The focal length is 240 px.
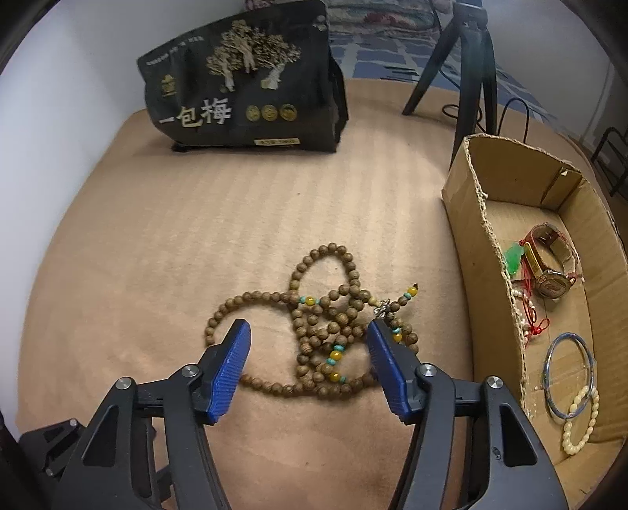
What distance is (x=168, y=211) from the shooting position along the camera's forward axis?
8.35 inches

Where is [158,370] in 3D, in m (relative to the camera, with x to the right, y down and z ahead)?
(-0.111, 0.081, 0.140)

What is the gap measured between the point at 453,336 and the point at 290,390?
0.105m

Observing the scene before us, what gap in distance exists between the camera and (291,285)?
0.510 ft

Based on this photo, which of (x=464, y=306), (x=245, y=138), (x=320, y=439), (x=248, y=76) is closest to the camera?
(x=320, y=439)

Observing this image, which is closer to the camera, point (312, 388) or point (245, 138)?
point (312, 388)

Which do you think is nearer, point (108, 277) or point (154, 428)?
point (154, 428)

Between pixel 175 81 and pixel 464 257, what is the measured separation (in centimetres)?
32.0

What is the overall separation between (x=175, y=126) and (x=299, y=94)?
0.545ft

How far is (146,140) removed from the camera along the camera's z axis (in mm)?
313

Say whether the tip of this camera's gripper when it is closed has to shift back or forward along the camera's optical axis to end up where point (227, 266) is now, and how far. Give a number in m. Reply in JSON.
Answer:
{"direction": "forward", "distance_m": 0.043}

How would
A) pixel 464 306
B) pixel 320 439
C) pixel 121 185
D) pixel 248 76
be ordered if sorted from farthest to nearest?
pixel 121 185 → pixel 248 76 → pixel 464 306 → pixel 320 439

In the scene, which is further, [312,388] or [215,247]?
[215,247]

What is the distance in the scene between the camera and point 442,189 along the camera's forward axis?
171 mm

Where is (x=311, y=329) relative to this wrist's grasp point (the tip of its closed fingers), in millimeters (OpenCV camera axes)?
(0, 4, 9)

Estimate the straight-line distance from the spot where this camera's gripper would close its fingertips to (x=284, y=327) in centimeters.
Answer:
2.4

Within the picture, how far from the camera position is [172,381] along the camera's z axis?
6.5cm

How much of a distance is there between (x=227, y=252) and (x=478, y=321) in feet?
0.586

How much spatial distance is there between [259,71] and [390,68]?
0.379 metres

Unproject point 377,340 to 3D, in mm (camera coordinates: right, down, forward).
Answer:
(31, 35, 100)

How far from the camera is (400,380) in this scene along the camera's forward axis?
0.234 ft

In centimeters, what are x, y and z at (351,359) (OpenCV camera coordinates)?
(2.5, 5.7, 13.1)

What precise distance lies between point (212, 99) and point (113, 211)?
0.625 ft

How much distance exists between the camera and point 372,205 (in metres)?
0.181

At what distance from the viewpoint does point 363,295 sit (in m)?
0.134

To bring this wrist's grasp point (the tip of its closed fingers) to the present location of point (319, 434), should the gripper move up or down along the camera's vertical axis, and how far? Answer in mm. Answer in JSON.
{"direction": "down", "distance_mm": 63}

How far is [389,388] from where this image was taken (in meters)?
0.079
